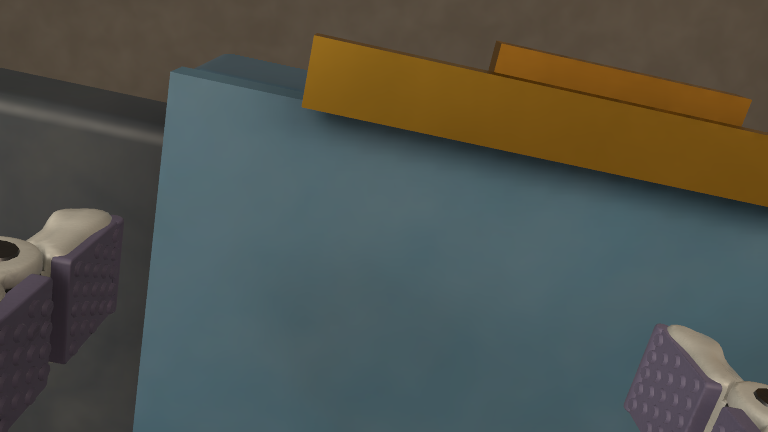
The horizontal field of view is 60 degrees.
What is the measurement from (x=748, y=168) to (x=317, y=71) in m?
0.126

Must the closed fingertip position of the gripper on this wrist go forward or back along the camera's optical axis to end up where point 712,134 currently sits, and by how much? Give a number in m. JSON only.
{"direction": "forward", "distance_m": 0.042}

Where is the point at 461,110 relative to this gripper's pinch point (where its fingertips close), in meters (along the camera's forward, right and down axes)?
(0.040, 0.021, -0.051)

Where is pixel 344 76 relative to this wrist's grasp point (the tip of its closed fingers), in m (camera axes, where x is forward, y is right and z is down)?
(0.037, -0.011, -0.060)

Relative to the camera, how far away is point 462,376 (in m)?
0.229

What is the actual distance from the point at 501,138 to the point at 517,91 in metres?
0.014

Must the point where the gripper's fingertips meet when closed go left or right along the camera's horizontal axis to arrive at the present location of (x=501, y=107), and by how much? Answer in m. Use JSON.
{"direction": "right", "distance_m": 0.032}

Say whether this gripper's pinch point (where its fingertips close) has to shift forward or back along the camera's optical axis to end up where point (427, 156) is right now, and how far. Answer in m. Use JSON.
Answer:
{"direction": "forward", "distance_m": 0.055}

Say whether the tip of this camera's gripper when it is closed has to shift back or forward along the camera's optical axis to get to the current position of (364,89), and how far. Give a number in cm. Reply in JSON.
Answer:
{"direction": "forward", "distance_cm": 3.8}

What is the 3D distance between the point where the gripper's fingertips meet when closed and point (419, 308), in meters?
0.074

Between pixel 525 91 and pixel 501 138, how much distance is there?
0.57 inches

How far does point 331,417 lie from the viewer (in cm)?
23.5

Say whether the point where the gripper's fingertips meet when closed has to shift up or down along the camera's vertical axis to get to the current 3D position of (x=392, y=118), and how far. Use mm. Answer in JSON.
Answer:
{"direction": "up", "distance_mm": 49}

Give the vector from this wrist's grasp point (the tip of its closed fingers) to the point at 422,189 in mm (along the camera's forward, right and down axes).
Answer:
(59, 11, -30)

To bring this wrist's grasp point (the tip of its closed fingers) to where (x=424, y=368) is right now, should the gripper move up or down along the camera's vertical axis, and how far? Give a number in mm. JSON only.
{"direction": "down", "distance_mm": 30}

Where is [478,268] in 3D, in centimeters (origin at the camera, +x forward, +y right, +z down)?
(21.6, 3.0, 1.7)

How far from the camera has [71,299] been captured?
0.399 feet

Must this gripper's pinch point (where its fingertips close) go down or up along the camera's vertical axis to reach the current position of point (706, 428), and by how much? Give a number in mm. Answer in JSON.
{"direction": "down", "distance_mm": 19}

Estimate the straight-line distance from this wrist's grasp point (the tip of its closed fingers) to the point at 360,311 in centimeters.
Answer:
7.4

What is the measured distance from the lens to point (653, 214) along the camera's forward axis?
209mm
